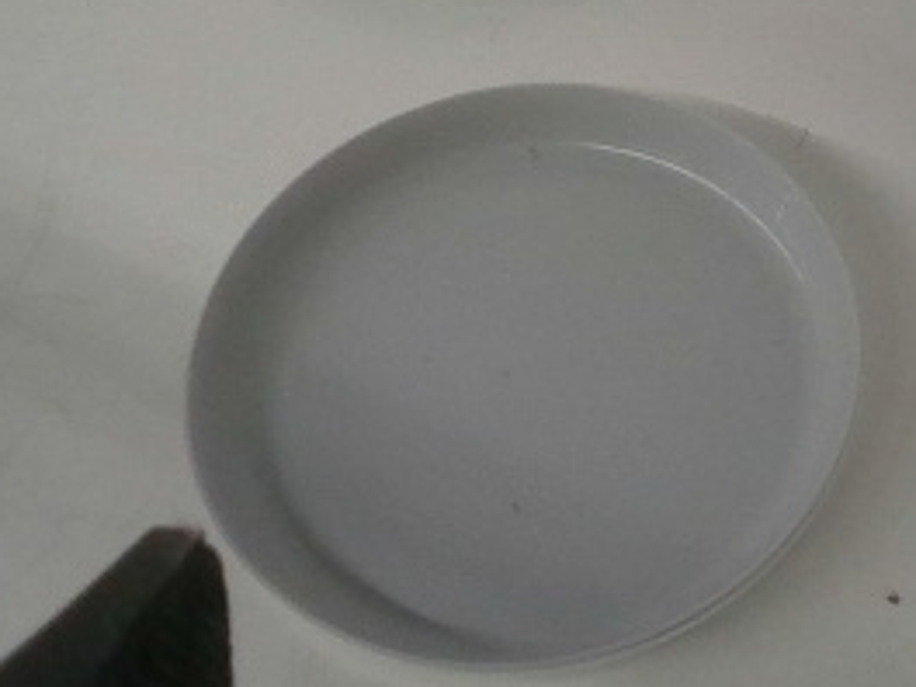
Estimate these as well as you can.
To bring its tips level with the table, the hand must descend 275 millimetres.
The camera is 387 millimetres above the table.
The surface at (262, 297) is 17 millimetres above the table.
